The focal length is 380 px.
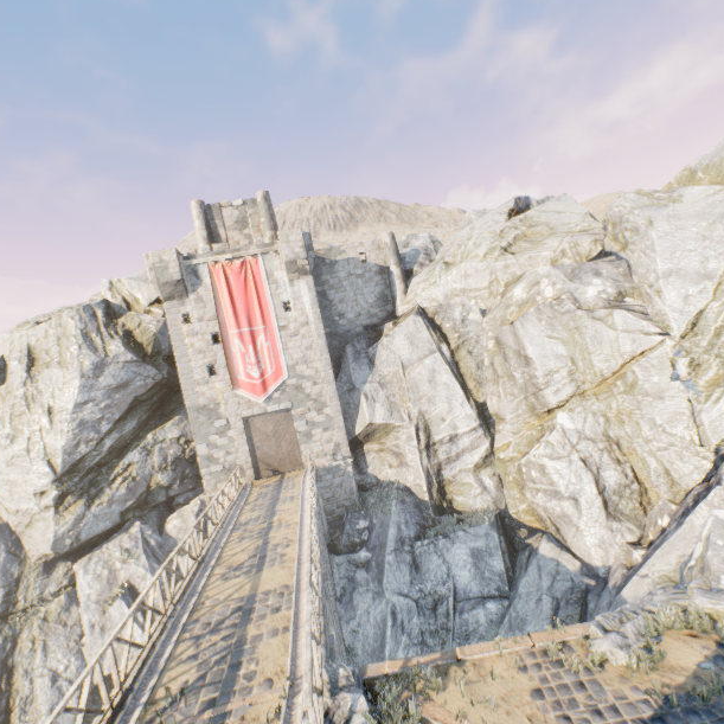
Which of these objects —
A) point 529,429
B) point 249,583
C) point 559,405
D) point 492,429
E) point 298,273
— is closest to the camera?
point 249,583

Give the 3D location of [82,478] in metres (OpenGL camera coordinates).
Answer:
(-15.97, -6.63, -21.83)

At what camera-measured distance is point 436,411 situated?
75.8 feet

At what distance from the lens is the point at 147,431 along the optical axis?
23.7 m

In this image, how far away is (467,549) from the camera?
1893 centimetres

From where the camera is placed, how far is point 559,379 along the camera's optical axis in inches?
725

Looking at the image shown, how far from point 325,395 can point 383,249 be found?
461 inches

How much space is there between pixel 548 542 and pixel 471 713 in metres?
13.6

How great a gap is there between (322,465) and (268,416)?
4570 mm

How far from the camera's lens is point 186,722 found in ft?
23.1

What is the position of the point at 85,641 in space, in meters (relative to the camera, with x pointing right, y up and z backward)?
(-14.24, -14.43, -19.68)

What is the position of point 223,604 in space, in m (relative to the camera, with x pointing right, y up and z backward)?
(-3.89, -6.82, -10.66)

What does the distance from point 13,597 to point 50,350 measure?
13.7 metres

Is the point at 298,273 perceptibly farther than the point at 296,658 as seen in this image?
Yes

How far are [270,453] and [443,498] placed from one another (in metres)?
10.8

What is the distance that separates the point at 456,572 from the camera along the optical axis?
18574 mm

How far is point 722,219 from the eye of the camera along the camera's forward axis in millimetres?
15807

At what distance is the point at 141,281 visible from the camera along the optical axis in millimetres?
26939

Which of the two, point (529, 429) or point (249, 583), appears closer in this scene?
point (249, 583)

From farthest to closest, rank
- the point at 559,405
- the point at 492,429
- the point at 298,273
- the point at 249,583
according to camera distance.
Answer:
the point at 298,273 > the point at 492,429 > the point at 559,405 > the point at 249,583

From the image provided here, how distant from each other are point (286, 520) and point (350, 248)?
62.5 feet

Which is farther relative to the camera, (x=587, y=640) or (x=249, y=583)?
(x=249, y=583)

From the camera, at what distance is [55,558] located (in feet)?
70.3
